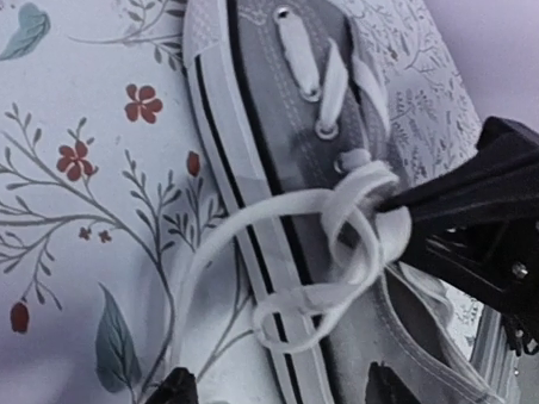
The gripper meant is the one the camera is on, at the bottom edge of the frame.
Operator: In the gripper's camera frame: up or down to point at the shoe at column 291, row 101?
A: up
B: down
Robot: A: up
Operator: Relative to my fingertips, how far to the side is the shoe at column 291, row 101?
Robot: Right by 0.3 cm.
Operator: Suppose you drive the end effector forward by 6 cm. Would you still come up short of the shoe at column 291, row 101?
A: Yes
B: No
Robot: A: Yes
